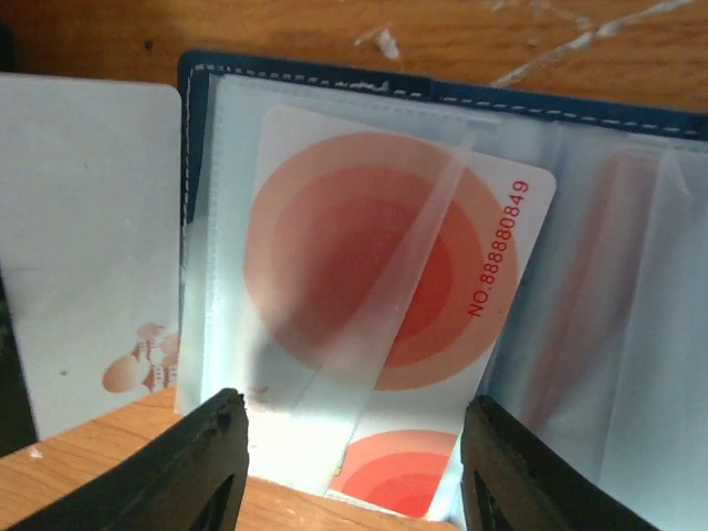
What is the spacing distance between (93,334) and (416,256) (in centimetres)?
7.6

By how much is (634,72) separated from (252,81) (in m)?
0.072

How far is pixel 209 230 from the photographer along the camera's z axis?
0.332 feet

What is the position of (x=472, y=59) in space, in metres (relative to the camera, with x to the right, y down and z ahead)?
(0.022, -0.038, 0.081)

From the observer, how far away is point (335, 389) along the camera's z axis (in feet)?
0.326

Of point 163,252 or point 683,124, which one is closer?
point 683,124

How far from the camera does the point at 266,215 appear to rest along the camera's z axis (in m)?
0.093

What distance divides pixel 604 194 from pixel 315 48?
64 mm

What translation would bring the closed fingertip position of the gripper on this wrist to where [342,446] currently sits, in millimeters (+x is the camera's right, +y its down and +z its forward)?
(-4, 11, 8)

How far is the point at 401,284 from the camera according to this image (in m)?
0.088

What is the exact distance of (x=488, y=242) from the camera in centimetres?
8.3

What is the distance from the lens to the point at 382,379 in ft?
0.314

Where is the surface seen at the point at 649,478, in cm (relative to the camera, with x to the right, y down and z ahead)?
(6.3, 4.6, 9.1)

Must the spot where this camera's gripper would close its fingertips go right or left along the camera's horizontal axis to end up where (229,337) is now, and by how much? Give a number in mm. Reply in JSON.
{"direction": "left", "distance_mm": 31}

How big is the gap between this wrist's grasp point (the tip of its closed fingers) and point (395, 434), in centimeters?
1.1

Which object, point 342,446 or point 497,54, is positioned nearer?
point 497,54

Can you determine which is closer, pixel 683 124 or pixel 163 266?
pixel 683 124

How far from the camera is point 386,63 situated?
0.086 metres

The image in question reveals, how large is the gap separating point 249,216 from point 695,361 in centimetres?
9.4

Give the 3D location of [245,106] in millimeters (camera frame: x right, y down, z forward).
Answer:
(-23, -33, 91)

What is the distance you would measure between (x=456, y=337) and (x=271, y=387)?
0.150 feet

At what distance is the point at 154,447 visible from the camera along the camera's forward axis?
0.209 ft

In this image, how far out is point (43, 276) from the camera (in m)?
0.087

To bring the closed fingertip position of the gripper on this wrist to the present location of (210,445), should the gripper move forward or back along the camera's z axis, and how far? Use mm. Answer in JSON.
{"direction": "back", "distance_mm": 24}

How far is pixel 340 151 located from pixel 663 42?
0.058 meters
